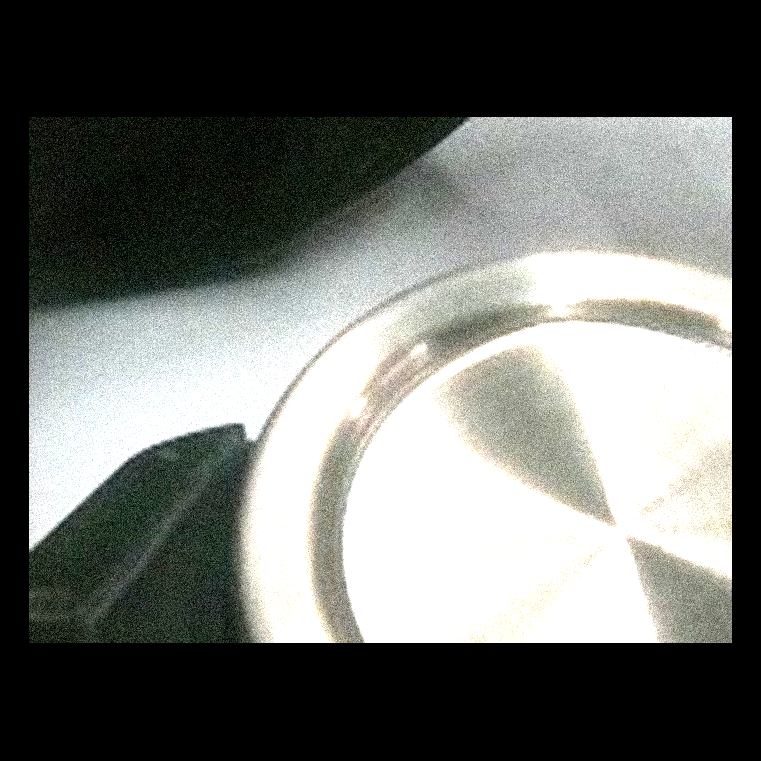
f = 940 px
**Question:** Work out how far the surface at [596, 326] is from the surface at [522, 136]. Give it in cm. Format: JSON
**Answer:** {"result_cm": 19}

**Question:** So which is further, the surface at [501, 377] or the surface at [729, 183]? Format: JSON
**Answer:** {"result": "surface at [729, 183]"}

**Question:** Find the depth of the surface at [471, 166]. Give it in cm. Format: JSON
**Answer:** {"result_cm": 26}

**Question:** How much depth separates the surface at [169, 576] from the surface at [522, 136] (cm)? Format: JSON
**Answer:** {"result_cm": 19}

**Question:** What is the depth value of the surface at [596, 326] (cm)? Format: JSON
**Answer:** {"result_cm": 9}

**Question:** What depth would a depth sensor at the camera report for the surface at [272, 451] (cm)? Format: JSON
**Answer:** {"result_cm": 8}

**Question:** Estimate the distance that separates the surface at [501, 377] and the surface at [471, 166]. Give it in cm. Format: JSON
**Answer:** {"result_cm": 19}

